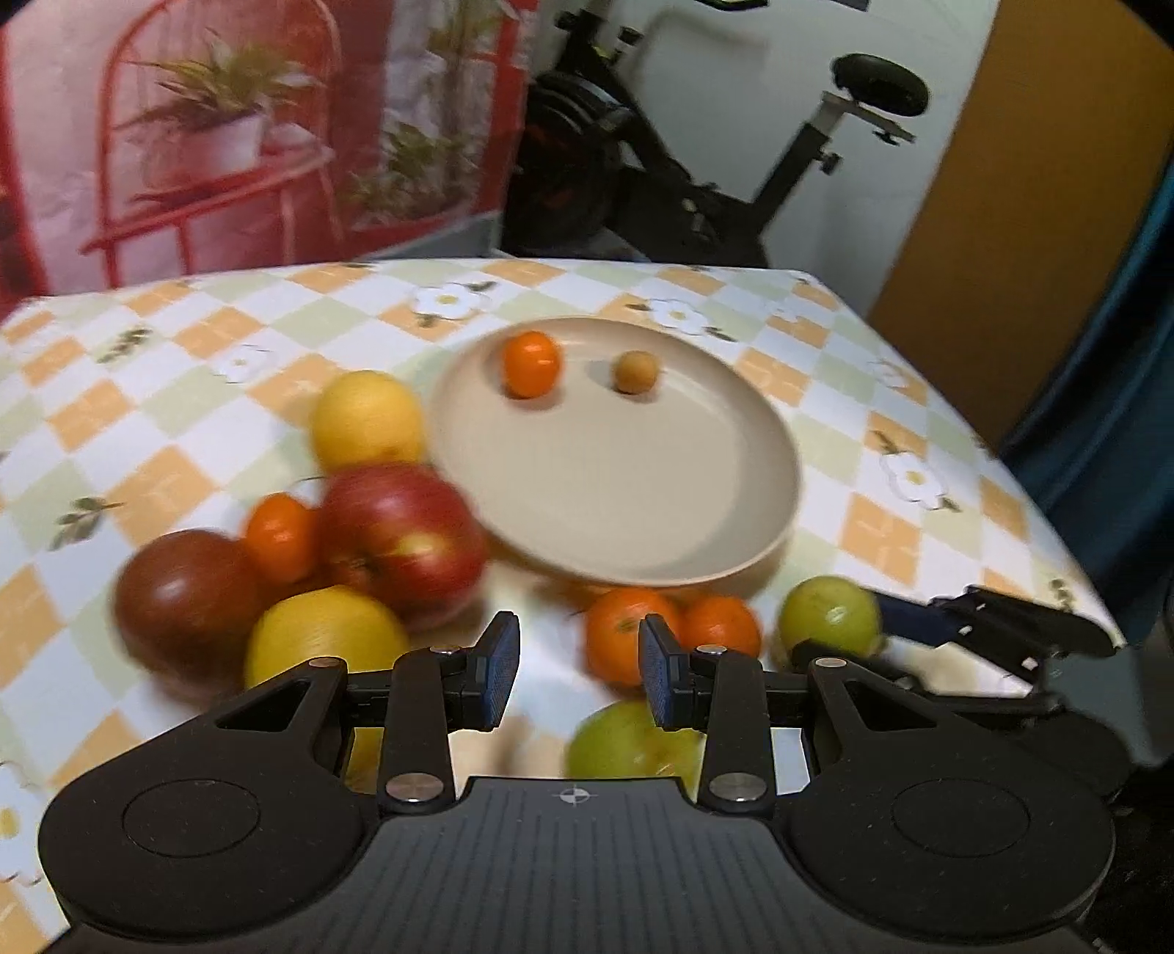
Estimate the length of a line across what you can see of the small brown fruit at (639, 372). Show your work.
Physical size ≈ 2.7 cm
Edge pixels: (613, 372), (659, 372)
Size in pixels = 659 - 613 = 46 px
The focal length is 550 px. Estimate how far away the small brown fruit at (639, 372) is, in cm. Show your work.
Depth = focal length × physical size / size in pixels = 550 × 2.7 / 46 = 32.3 cm
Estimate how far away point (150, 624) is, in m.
0.134
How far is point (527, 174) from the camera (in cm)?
121.0
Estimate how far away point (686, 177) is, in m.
0.954
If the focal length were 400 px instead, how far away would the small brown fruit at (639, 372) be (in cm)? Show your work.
Depth = focal length × physical size / size in pixels = 400 × 2.7 / 46 = 23.5 cm
